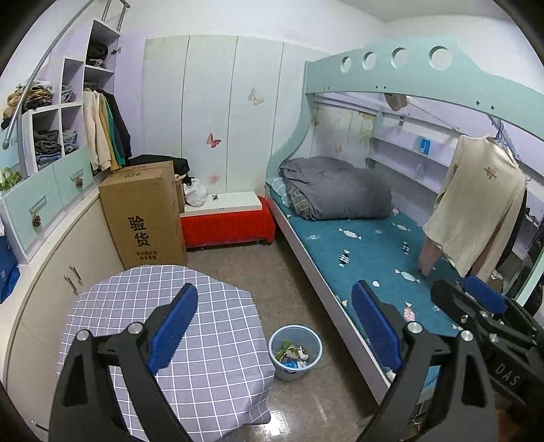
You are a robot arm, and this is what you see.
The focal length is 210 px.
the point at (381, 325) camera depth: 0.078 metres.
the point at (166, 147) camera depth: 1.505 metres.
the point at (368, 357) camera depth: 0.665 metres.
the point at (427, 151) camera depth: 1.344 metres.
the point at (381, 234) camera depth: 1.403 metres.
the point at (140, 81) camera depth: 1.083 metres.
